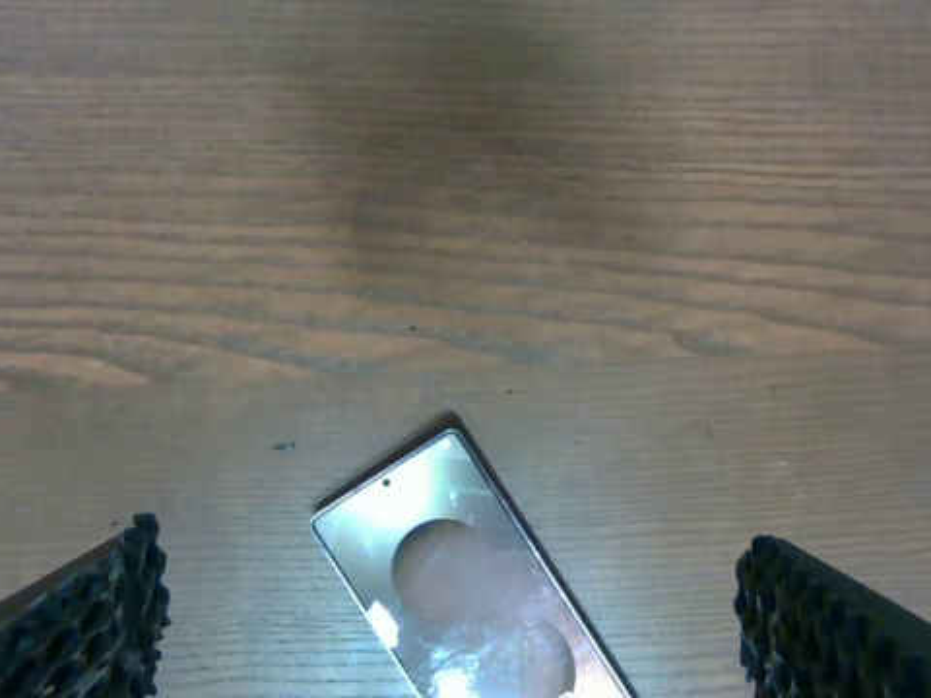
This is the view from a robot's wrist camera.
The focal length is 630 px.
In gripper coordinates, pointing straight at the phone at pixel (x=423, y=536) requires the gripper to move down.
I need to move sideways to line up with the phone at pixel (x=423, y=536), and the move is 2.0 centimetres to the left.
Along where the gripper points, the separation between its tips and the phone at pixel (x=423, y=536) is 14.0 centimetres.
